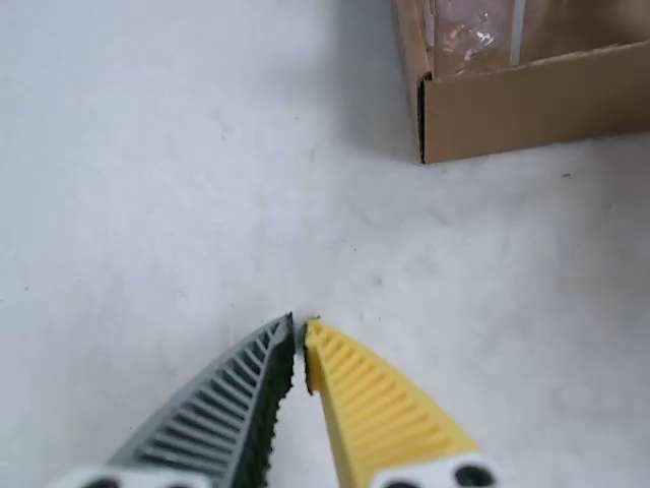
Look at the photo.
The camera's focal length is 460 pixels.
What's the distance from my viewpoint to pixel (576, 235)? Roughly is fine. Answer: around 7 inches
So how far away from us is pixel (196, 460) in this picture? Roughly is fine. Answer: around 3 inches
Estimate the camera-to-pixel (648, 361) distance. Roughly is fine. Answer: around 6 inches
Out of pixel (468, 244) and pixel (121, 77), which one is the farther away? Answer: pixel (121, 77)
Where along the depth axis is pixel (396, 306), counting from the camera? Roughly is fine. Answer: around 7 inches
